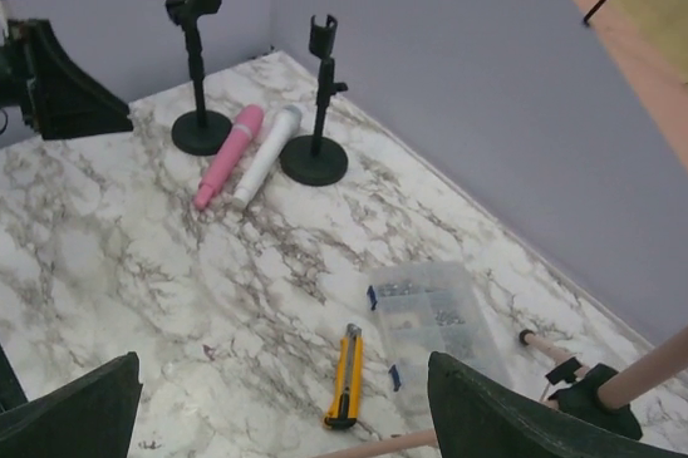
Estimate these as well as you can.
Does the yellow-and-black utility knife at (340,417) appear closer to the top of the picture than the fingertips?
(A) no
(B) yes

A

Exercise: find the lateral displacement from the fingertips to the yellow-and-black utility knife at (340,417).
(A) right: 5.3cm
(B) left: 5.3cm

A

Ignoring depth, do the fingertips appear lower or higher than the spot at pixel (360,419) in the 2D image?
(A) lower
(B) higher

B

